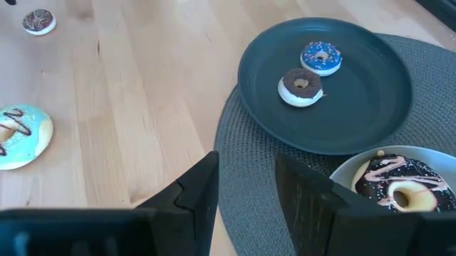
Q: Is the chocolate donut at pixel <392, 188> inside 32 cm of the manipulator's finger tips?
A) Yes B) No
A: A
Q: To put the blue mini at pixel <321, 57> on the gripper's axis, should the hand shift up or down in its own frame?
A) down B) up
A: B
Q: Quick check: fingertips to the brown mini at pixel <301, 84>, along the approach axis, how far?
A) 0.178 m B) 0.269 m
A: A
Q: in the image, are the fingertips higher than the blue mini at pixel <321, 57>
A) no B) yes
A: A
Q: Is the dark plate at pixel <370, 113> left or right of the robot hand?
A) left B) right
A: B
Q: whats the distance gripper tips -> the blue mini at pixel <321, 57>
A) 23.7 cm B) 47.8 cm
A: A
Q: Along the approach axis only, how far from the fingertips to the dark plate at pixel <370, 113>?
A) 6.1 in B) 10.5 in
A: A
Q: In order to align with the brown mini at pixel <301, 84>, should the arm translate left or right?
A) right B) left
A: A
